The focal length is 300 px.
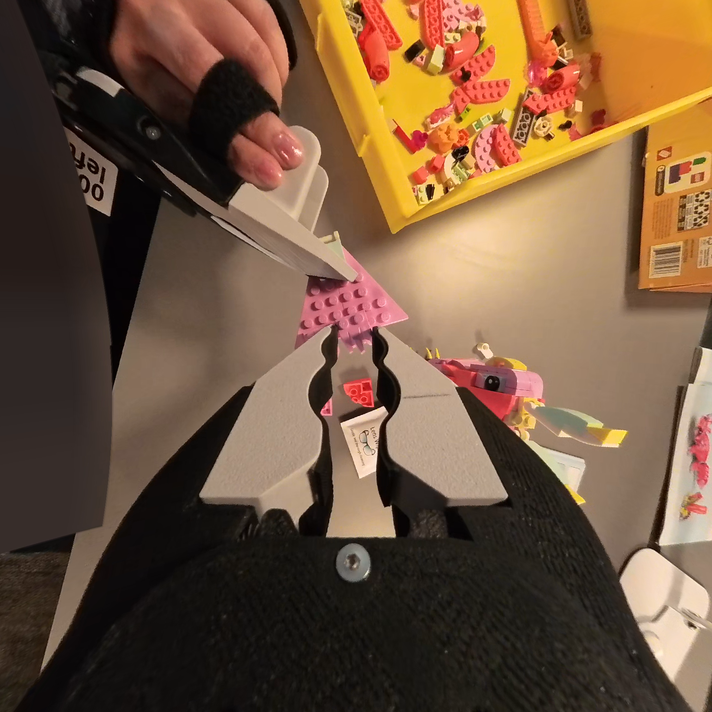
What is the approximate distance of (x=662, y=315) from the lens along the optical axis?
340mm

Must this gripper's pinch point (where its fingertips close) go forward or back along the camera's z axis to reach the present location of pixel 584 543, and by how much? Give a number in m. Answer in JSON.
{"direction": "back", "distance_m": 0.097}

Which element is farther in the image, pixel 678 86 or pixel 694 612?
pixel 694 612

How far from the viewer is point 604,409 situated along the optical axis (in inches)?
12.92

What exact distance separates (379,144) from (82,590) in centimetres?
38.6

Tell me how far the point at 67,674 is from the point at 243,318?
214mm

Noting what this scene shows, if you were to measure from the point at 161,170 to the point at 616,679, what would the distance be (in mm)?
193

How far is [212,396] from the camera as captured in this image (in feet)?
0.77

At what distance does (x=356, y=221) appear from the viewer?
9.96 inches

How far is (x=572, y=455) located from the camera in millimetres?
322

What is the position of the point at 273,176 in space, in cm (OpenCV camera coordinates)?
(-3.8, -8.2, 13.7)

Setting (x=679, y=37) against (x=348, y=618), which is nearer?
(x=348, y=618)

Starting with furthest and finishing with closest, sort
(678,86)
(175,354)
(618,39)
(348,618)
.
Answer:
1. (618,39)
2. (678,86)
3. (175,354)
4. (348,618)

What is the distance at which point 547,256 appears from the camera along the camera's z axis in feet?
0.98

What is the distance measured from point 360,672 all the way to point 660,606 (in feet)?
1.82

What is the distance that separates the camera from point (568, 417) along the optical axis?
0.411ft

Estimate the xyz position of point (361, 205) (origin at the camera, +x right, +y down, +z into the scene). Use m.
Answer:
(0.005, -0.128, 0.253)

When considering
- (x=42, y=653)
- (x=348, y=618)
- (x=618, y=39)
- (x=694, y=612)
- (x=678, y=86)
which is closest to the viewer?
(x=348, y=618)

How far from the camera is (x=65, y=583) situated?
0.22 metres

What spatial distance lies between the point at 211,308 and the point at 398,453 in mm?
208

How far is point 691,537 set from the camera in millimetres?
368

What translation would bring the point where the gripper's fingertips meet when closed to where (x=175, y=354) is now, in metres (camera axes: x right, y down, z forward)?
(-0.137, 0.013, 0.074)

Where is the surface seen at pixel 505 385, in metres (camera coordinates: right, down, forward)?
(0.077, 0.015, 0.154)

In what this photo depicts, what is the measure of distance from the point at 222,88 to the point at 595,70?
1.233 feet

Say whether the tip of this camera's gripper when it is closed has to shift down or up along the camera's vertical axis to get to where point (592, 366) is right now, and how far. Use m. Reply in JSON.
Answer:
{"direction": "down", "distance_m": 0.024}

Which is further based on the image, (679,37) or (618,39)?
(618,39)

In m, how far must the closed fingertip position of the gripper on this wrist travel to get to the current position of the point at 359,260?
0.12
